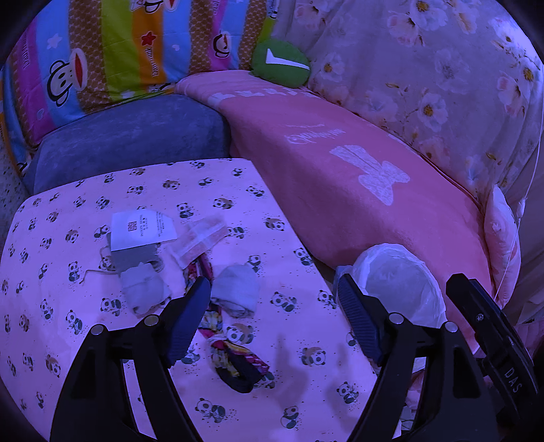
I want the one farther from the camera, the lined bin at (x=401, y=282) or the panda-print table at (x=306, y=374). The lined bin
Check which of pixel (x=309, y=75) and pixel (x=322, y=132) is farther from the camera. Pixel (x=309, y=75)
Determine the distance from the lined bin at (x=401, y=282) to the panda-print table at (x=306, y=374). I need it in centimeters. 33.1 cm
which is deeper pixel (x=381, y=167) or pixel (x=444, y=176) Pixel (x=444, y=176)
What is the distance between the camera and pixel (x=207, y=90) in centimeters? 71.5 cm
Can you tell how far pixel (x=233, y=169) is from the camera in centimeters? 45.9 cm
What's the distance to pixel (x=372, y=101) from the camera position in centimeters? 85.4 cm
